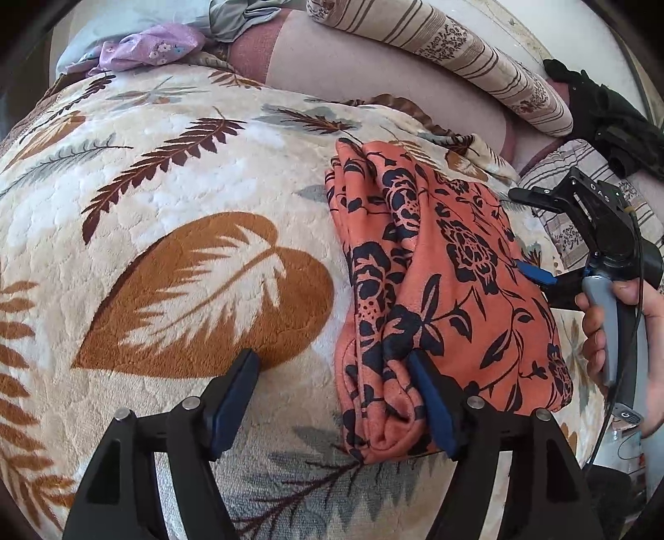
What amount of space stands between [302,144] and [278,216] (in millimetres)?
125

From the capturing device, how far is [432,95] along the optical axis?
1.365 ft

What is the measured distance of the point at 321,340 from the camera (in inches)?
5.43

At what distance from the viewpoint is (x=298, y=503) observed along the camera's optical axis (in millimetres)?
83

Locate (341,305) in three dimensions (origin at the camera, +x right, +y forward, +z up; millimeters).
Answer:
(7, 156, -13)

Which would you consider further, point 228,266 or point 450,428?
point 228,266

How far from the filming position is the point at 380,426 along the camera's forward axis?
3.56 inches

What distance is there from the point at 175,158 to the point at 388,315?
223mm

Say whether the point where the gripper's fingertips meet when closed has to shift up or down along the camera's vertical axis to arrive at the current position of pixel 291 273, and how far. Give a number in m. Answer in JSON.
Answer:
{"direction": "up", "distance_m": 0.042}

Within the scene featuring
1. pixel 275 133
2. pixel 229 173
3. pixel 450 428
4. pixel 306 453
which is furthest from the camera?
pixel 275 133

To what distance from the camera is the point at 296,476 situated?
9.1 cm

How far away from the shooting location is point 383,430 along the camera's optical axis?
90 mm

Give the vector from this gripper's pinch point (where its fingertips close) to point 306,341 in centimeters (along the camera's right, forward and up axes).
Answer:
(-1.3, 0.4, 0.4)

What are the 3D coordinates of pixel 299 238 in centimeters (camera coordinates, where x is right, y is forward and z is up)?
(-2.2, 17.5, 3.3)

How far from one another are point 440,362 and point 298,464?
81 millimetres

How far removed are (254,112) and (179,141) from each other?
12.5cm

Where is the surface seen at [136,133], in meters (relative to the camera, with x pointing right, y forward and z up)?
(-0.208, 0.175, 0.162)

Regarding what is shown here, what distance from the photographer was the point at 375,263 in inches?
5.09

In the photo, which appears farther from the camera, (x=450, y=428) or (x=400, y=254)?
(x=400, y=254)

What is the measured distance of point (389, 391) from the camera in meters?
0.095

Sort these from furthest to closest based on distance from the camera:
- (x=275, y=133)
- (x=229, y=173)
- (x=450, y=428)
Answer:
(x=275, y=133), (x=229, y=173), (x=450, y=428)

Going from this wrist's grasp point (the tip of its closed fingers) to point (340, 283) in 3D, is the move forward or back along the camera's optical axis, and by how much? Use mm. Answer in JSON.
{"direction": "forward", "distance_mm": 34}

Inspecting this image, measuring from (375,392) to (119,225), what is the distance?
0.189 metres

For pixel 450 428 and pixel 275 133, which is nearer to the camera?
pixel 450 428

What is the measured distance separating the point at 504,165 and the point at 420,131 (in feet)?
0.918

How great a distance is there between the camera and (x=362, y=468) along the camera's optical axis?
0.334 feet

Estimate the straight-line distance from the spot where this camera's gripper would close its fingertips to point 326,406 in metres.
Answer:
0.029
